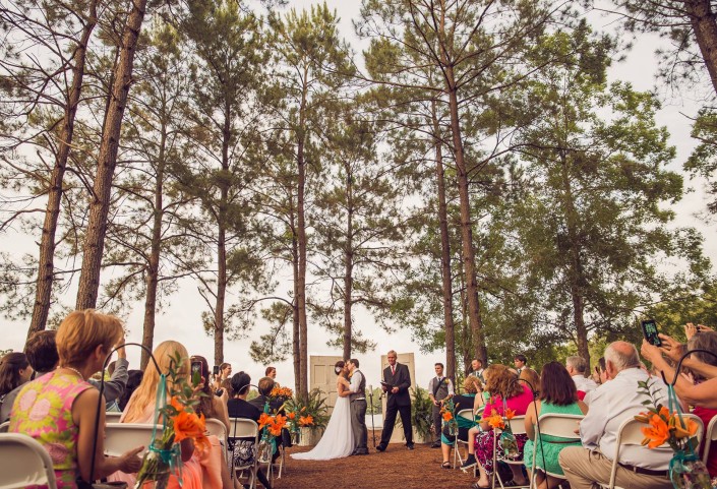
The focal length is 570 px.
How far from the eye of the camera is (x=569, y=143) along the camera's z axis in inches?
617

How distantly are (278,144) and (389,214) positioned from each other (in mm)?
4463

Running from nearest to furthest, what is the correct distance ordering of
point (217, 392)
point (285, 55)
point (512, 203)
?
point (217, 392) → point (512, 203) → point (285, 55)

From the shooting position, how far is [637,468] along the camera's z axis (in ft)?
10.3

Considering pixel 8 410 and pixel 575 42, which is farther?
pixel 575 42

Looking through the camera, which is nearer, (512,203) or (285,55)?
(512,203)

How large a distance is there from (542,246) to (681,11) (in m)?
9.42

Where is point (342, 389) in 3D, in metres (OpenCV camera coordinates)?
(-0.32, 2.83, 11.11)

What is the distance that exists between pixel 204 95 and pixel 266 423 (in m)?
9.59

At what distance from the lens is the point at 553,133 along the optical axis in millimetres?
15258

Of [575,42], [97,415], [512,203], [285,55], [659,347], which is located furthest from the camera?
[285,55]

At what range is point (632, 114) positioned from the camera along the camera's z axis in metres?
19.8

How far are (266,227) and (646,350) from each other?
13.0 m

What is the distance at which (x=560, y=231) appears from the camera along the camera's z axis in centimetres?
1630

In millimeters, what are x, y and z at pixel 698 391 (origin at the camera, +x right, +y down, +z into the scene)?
(1667, 724, 2803)

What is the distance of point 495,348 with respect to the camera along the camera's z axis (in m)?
15.7

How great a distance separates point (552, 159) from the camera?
11297mm

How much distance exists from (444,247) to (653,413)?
41.9ft

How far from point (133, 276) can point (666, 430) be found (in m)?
13.5

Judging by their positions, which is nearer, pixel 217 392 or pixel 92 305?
pixel 217 392

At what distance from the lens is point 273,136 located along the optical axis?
49.5 feet

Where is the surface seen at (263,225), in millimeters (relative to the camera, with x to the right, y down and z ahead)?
(-2524, -516, 15242)

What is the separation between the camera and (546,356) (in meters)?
16.4
